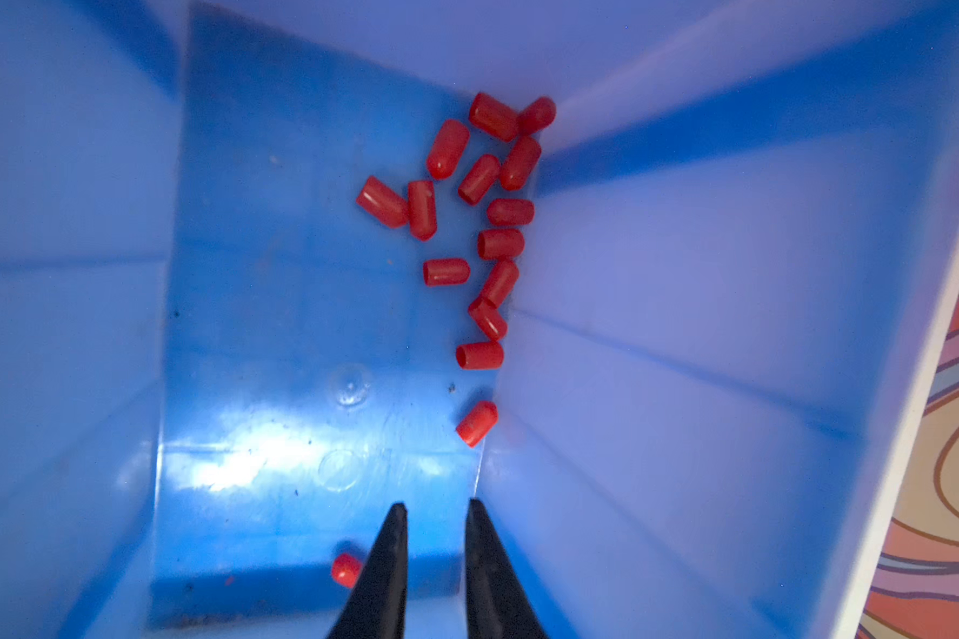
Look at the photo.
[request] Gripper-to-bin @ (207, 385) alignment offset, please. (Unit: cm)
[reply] 9.0 to the left; 0.3 up
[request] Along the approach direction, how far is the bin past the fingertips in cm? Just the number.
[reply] 5.0
